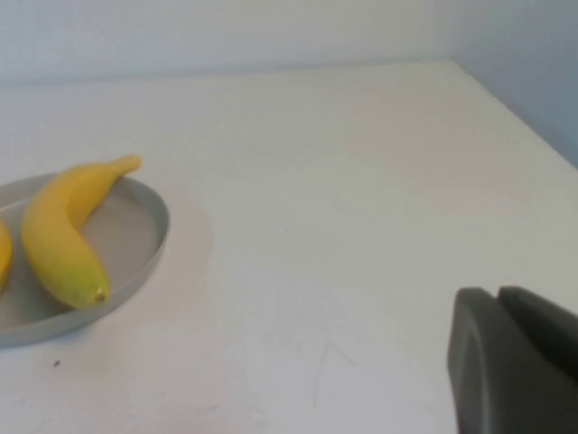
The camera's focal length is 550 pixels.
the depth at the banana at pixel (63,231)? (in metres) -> Approx. 0.354 m.
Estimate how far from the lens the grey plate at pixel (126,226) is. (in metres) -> Approx. 0.436 m.
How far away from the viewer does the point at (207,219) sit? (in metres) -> Approx. 0.447 m.
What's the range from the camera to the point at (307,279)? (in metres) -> Approx. 0.384 m.
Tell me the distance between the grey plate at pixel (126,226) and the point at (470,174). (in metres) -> Approx. 0.304 m.
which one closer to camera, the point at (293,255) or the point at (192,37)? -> The point at (293,255).
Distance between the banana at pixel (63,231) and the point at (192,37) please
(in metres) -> Approx. 0.415 m.
